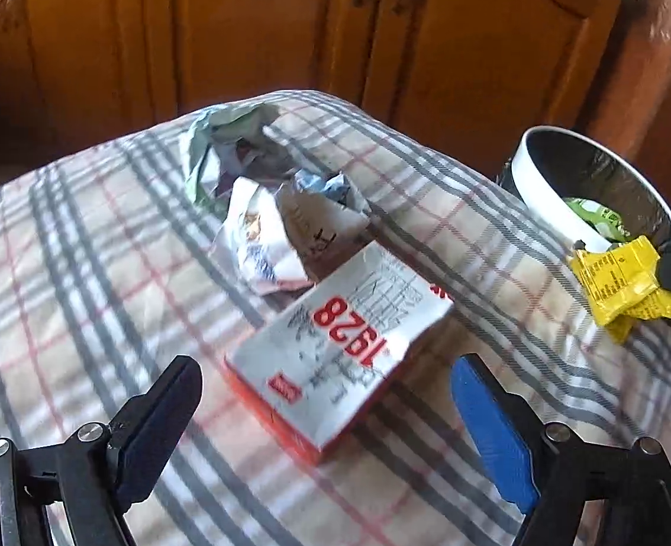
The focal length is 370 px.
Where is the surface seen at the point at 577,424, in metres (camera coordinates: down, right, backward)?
(0.074, 0.117, -0.138)

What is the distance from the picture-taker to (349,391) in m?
0.12

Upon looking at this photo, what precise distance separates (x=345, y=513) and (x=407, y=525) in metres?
0.03

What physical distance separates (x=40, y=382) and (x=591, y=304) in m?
0.27

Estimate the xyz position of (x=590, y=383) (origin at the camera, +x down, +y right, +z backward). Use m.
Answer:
(0.059, 0.134, -0.152)

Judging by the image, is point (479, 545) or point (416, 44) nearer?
point (479, 545)

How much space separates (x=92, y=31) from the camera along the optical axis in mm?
528

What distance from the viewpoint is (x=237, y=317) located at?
164 mm

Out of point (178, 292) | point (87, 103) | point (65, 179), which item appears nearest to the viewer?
point (178, 292)

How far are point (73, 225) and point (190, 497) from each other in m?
0.17

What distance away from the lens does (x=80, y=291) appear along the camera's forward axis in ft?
0.51

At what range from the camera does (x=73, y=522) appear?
40 mm

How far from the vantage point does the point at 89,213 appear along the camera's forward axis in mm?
188

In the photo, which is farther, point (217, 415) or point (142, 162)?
point (142, 162)

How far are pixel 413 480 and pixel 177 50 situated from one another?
2.544 ft

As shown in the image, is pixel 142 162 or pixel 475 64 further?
pixel 475 64

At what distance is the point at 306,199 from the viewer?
0.15 metres

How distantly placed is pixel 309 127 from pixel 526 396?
0.23 metres

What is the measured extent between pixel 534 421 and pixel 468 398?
0.084ft

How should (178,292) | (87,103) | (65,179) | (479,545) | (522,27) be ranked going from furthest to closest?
1. (87,103)
2. (522,27)
3. (65,179)
4. (178,292)
5. (479,545)

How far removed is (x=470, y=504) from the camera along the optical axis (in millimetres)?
120

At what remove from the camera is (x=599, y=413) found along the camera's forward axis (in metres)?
0.14

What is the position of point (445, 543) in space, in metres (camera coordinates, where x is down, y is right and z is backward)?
(0.105, 0.043, -0.109)
